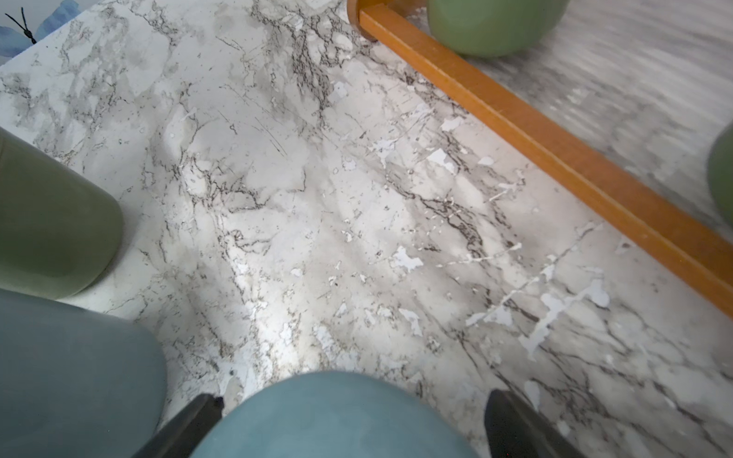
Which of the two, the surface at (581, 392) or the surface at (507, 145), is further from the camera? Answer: I'd go with the surface at (507, 145).
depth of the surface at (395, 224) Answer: I'd estimate 167 mm.
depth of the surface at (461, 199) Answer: 165 mm, roughly.
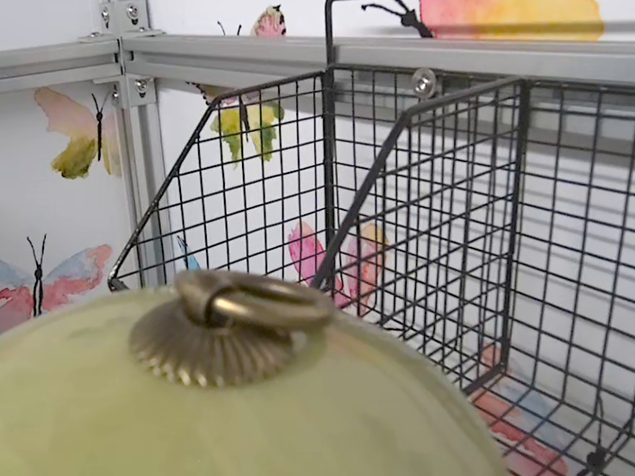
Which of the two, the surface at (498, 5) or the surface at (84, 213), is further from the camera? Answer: I'd go with the surface at (84, 213).
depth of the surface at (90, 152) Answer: I'd estimate 532 mm.
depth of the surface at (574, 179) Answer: 268 mm, roughly.
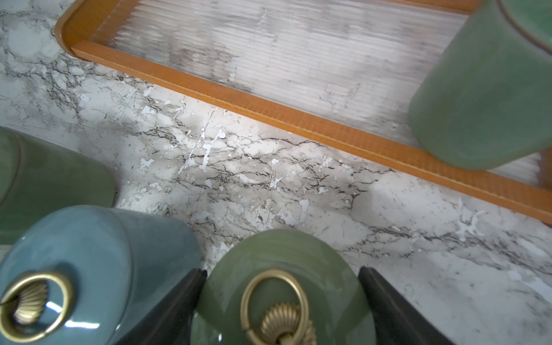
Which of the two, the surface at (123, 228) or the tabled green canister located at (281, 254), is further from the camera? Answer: I'd go with the surface at (123, 228).
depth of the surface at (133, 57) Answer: I'd estimate 209 mm.
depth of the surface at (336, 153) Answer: 176 mm, roughly.
